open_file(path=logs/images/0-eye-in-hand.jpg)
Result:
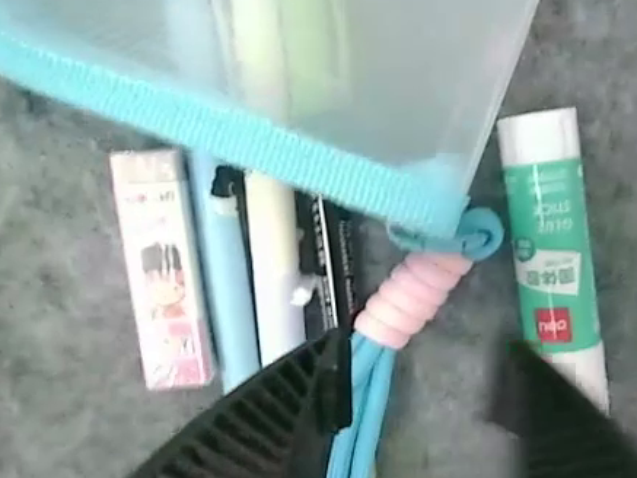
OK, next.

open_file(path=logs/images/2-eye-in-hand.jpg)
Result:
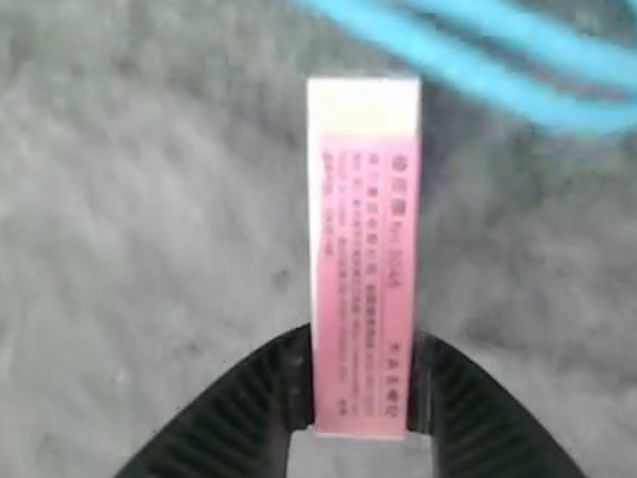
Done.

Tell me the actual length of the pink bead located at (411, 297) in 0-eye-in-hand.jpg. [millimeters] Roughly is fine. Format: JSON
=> {"answer_mm": 30}
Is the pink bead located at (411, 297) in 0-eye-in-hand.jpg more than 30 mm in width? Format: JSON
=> {"answer": false}
